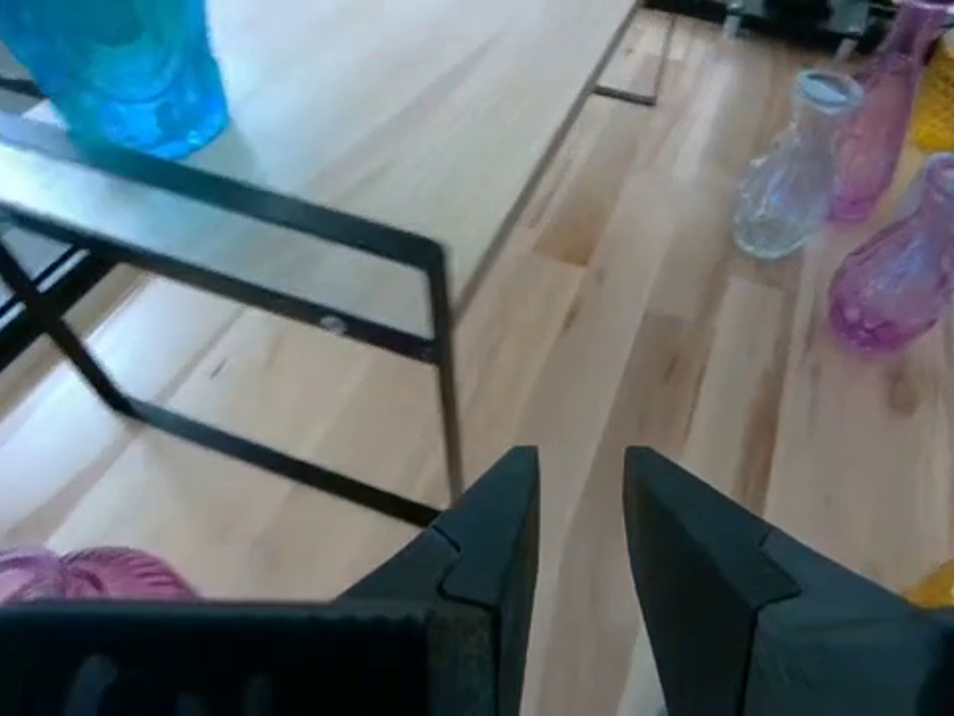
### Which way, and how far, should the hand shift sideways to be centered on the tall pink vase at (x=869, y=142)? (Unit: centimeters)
20.9 centimeters to the right

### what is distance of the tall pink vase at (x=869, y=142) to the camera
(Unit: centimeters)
41.6 centimeters

